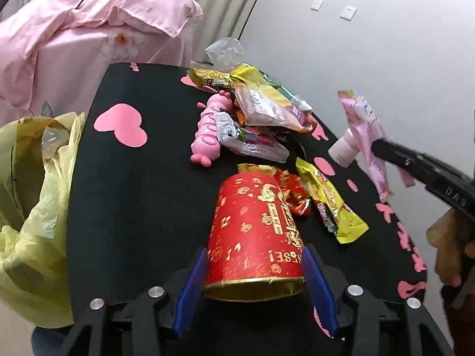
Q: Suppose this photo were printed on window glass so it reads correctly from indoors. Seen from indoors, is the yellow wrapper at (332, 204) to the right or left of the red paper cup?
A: right
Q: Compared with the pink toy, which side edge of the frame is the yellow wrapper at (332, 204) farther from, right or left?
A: left
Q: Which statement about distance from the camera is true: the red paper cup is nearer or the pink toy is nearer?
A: the red paper cup is nearer
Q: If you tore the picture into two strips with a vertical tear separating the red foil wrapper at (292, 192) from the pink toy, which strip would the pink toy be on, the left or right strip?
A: left
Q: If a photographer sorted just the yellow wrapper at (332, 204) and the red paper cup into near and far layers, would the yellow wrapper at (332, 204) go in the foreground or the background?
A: the background
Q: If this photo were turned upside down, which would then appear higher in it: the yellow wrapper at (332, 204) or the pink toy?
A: the yellow wrapper
